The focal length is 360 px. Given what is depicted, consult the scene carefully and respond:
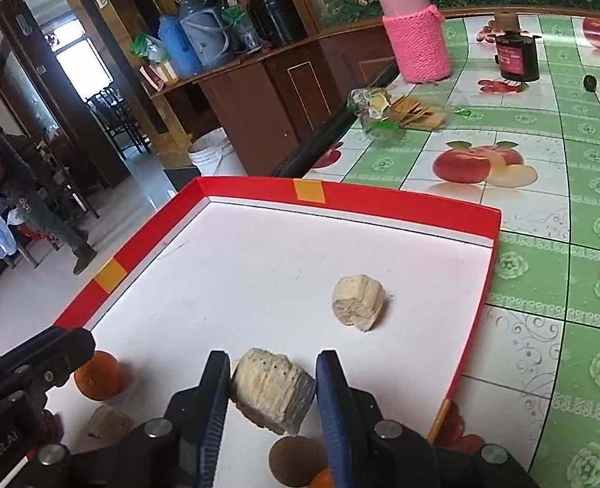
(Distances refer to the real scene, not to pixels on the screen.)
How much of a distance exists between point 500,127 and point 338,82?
1240mm

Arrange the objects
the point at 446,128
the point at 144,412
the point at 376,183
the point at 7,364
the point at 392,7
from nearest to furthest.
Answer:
1. the point at 7,364
2. the point at 144,412
3. the point at 376,183
4. the point at 446,128
5. the point at 392,7

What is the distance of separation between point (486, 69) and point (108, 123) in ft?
13.872

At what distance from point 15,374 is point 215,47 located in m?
1.576

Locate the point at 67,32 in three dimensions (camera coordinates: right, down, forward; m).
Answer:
(-3.021, -2.951, 3.434)

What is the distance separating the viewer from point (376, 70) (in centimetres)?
127.1

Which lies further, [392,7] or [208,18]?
[208,18]

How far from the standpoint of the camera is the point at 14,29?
2.109 metres

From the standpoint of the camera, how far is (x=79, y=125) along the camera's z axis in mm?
2929

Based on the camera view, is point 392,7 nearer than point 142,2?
Yes

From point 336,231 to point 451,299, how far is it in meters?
0.095

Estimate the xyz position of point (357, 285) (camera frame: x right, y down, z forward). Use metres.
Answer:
(0.028, 0.020, 0.171)

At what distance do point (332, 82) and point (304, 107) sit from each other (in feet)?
0.545

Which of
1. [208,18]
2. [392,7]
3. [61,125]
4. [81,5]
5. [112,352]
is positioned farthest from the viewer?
[61,125]

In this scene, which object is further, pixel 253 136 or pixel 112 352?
pixel 253 136

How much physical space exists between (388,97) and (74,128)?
359.1 cm

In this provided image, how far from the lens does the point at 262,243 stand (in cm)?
26.1

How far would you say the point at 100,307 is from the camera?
0.840 ft

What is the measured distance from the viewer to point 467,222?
7.58 inches

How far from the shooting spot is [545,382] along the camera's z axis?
127mm

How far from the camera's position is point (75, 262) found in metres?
2.317

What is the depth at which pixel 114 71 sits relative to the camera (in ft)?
6.041

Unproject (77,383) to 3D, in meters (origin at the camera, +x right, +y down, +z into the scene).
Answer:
(-0.135, 0.084, 0.175)
